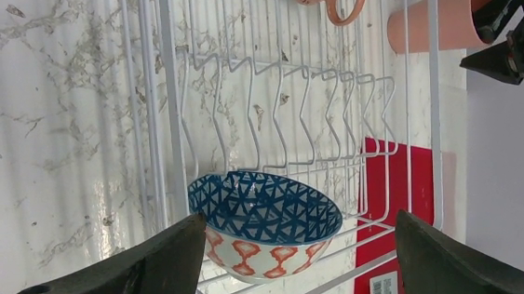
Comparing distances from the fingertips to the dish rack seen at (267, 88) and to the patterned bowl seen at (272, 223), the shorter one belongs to the patterned bowl.
